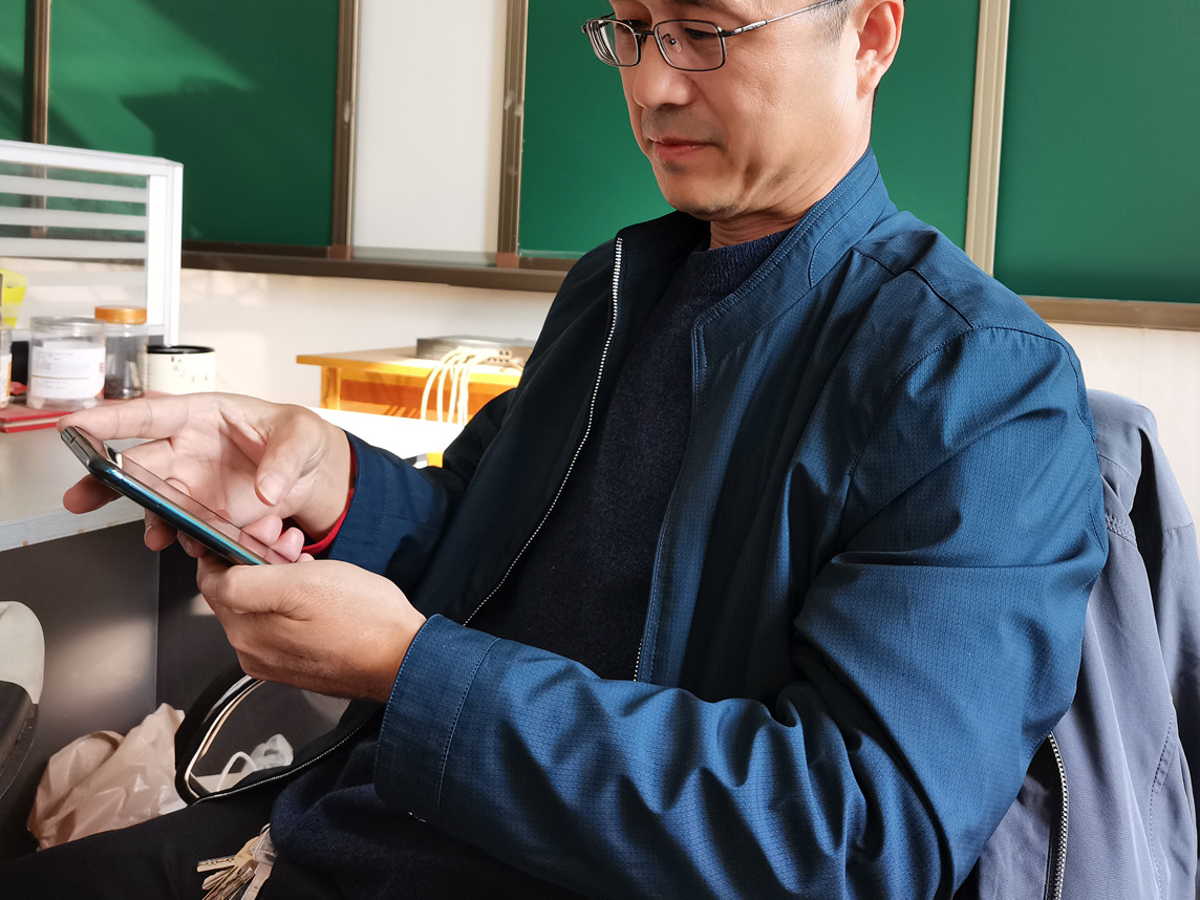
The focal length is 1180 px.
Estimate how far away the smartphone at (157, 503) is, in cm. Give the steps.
Edge pixels: (60, 434), (269, 563)
True size parallel to the image plane ≈ 12.9 cm
Size in the image = √((269 - 60)² + (563 - 434)²) = 246 px
Depth = focal length × true size / size in the image = 1180 × 12.9 / 246 = 61.9 cm
